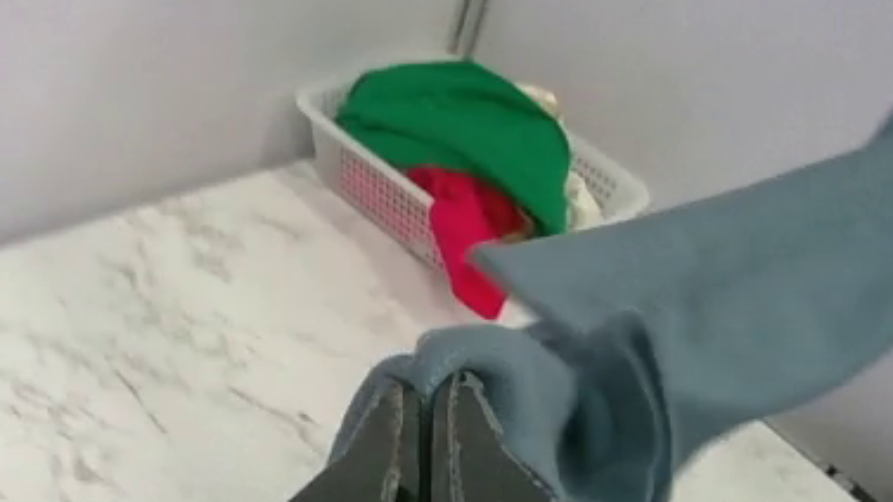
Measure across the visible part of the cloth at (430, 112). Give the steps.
Physical size ≈ 24.5 cm
Endpoints: (357, 80), (567, 173)
Size in pixels = √((567 - 357)² + (173 - 80)²) = 230 px
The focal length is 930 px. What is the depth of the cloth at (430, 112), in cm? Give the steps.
Depth = focal length × physical size / size in pixels = 930 × 24.5 / 230 = 99.1 cm
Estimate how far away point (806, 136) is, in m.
0.912
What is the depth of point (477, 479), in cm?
9.7
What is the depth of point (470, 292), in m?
0.894
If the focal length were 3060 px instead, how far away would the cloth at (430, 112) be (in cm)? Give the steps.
Depth = focal length × physical size / size in pixels = 3060 × 24.5 / 230 = 326.0 cm
